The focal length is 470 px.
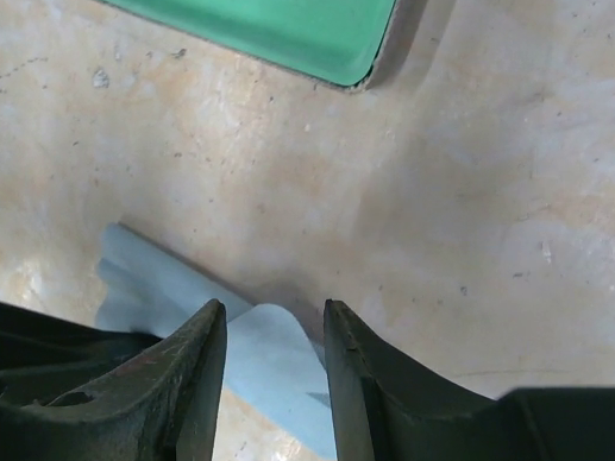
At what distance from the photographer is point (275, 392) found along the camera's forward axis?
0.196 m

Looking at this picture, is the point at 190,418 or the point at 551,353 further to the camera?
the point at 551,353

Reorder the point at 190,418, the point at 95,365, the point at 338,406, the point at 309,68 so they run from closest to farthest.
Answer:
the point at 190,418 < the point at 338,406 < the point at 309,68 < the point at 95,365

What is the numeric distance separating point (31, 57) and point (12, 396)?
5.81 inches

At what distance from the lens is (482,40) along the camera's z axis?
0.130 metres

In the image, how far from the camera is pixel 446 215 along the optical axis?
14.7 centimetres

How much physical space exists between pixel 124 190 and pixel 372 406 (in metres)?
0.165

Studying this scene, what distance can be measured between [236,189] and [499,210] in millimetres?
92

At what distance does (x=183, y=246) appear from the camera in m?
0.197

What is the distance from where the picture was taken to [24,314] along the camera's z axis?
0.191 meters

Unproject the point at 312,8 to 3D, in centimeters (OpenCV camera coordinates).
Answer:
(0.1, -6.8, 14.5)

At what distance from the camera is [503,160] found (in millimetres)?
136

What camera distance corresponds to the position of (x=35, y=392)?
0.151 meters

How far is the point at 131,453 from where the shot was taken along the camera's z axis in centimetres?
5.3

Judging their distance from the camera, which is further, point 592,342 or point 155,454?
point 592,342

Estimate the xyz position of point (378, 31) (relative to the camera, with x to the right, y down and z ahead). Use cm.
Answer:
(1.9, -5.3, 12.5)

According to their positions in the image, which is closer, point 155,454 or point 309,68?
point 155,454

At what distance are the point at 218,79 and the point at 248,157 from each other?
0.098 ft

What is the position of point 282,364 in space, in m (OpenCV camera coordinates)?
(-0.010, 0.053, 0.185)

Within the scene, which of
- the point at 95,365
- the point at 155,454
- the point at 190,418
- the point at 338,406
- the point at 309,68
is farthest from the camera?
the point at 95,365

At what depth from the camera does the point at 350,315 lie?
12.7cm

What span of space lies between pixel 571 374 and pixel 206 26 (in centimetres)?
15.7
